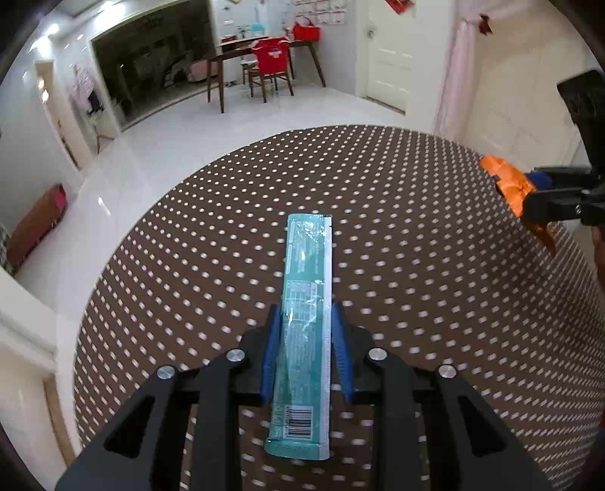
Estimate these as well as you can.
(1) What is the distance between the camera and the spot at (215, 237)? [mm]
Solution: About 164 millimeters.
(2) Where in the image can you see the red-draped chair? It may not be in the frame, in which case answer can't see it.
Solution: (270, 64)
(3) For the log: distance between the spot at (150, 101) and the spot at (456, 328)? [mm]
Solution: About 5570 millimeters.
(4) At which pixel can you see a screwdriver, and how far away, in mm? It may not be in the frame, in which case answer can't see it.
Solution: can't see it
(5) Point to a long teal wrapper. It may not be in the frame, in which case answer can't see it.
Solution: (307, 302)
